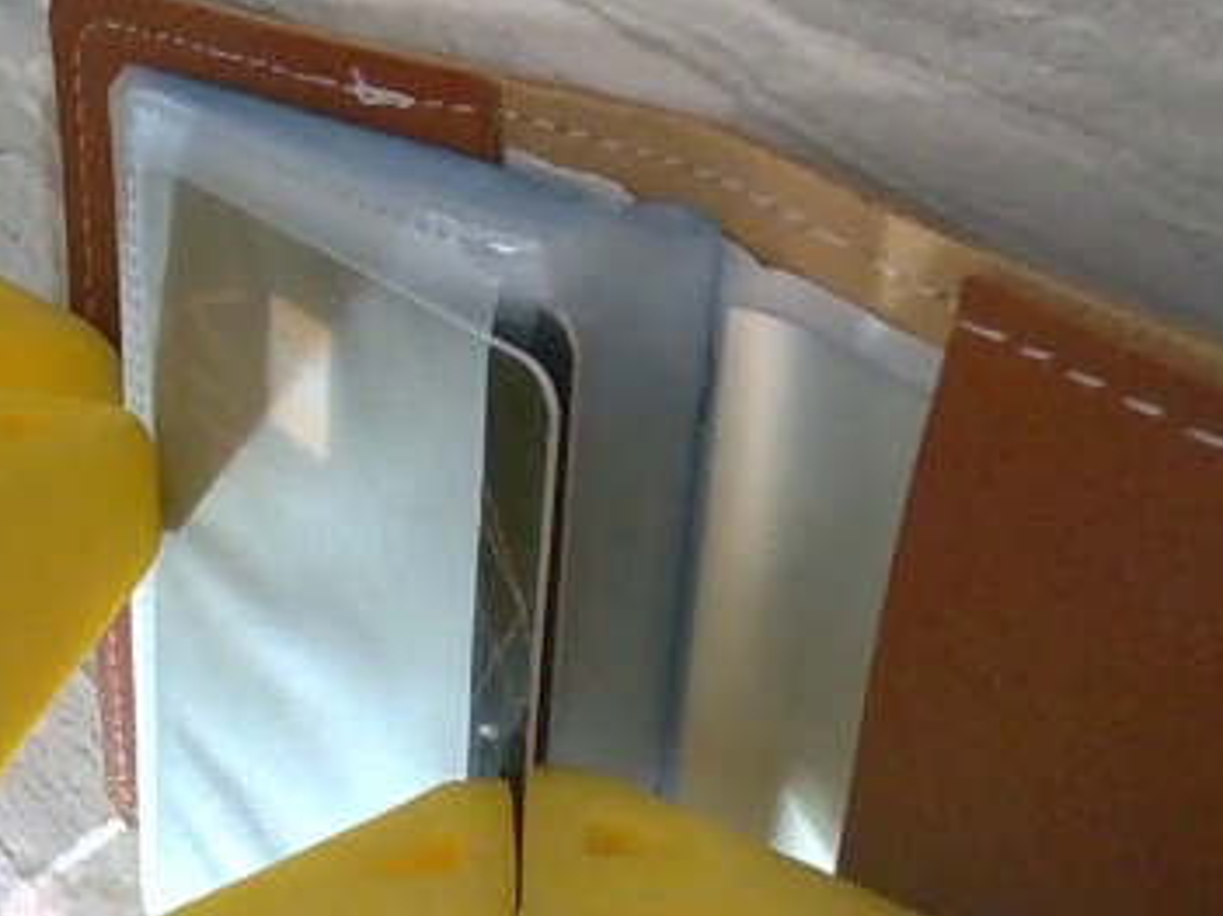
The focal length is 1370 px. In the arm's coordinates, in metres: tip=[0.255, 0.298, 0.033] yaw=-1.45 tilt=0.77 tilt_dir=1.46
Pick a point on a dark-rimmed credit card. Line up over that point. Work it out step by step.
Dark-rimmed credit card: pixel (517, 545)
Where the gripper would land: (627, 771)
Error right in the picture ≈ -0.001 m
Error up in the picture ≈ 0.022 m
Picture right, in the arm's axes = (cos(yaw), sin(yaw)) = (cos(-1.45), sin(-1.45)) = (0.121, -0.993)
Picture up, in the arm's axes = (-sin(yaw), cos(yaw)) = (0.993, 0.121)
Move = error right · picture right + error up · picture up = -0.001 · (0.121, -0.993) + 0.022 · (0.993, 0.121) = (0.022, 0.004) m
Goal = tip + move = (0.255, 0.298) + (0.022, 0.004) = (0.277, 0.302) m
Length of the move = √(0.022² + 0.004²) = 0.022 m
Already lined up (within 0.02 m)? 0.022 ≥ 0.02, so no
